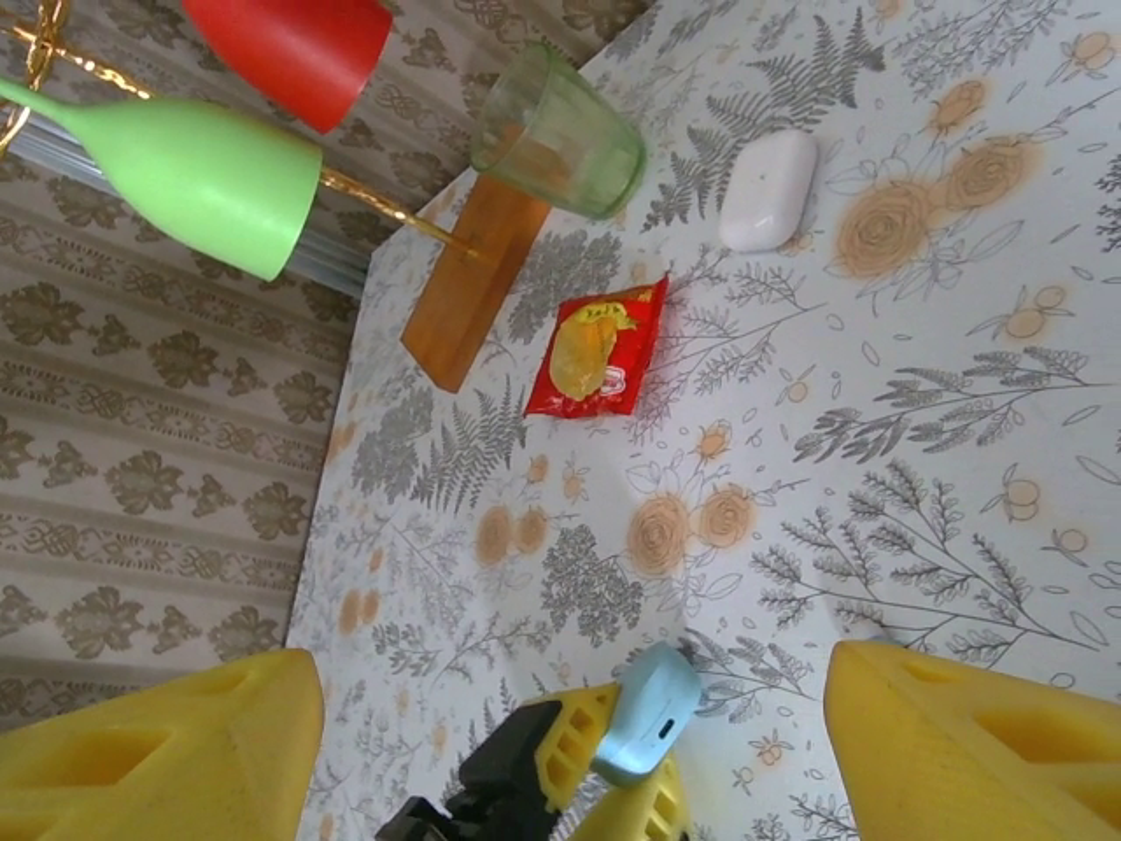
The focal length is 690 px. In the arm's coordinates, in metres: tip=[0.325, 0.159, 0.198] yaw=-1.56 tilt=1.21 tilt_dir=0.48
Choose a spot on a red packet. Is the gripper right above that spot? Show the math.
Red packet: at (605, 333)
Going straight down, the gripper lands at: (1063, 749)
Offset right in the picture: about -0.147 m
Offset up in the picture: about 0.229 m
Picture right, in the arm's axes = (cos(yaw), sin(yaw)) = (cos(-1.56), sin(-1.56)) = (0.011, -1.000)
Picture up, in the arm's axes = (-sin(yaw), cos(yaw)) = (1.000, 0.011)
Move = offset right * picture right + offset up * picture up = -0.147 * (0.011, -1.000) + 0.229 * (1.000, 0.011) = (0.227, 0.150) m
New position = tip + move = (0.325, 0.159) + (0.227, 0.150) = (0.552, 0.309) m
Distance to move = sqrt(0.227^2 + 0.150^2) = 0.272 m
Lined up (within 0.02 m)? 0.272 >= 0.02, so no
